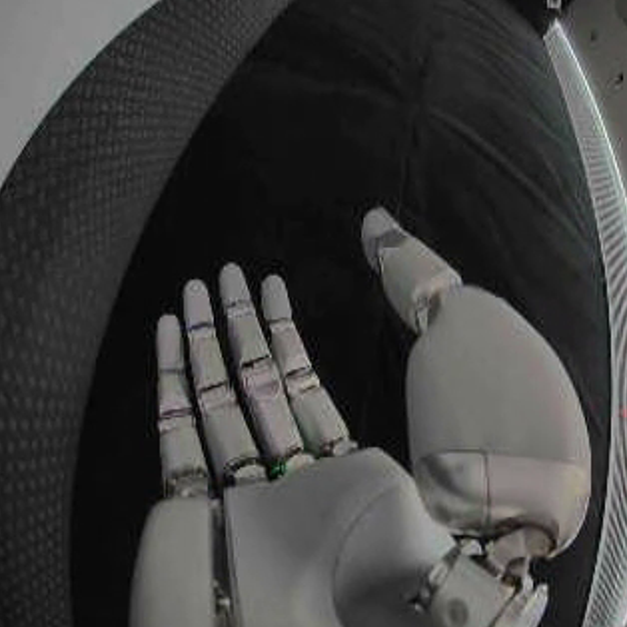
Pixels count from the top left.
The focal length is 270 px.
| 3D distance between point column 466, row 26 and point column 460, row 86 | 0.52 m. |
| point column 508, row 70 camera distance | 0.98 m. |
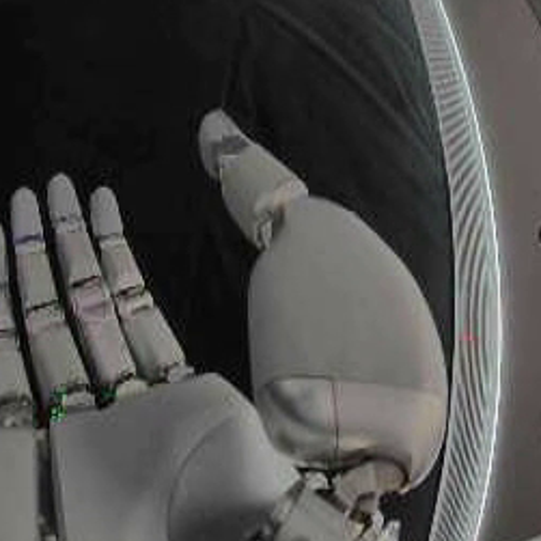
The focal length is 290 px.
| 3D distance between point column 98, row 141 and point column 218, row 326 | 0.43 m. |
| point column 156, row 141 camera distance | 0.59 m. |
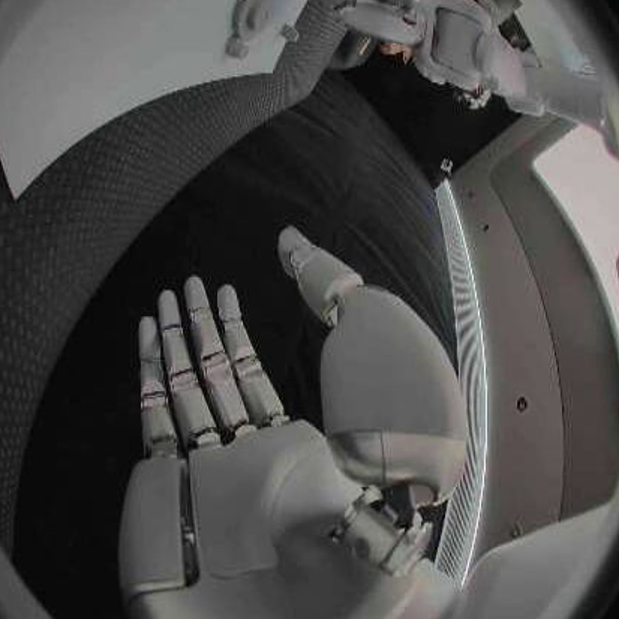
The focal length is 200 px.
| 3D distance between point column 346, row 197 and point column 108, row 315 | 1.15 m. |
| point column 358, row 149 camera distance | 1.32 m. |
